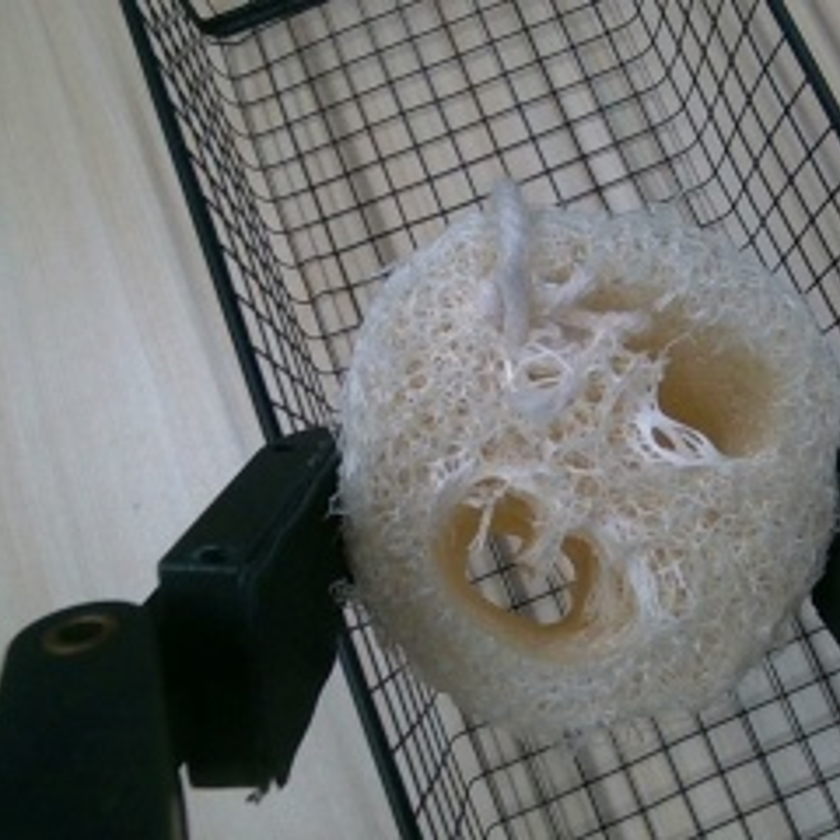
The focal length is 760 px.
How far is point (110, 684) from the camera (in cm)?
5.8
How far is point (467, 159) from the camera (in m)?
0.261
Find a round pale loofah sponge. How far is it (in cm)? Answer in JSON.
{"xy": [593, 393], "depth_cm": 7.3}
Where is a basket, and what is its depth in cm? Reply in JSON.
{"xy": [351, 113], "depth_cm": 26.5}
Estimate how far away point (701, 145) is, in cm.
25.5
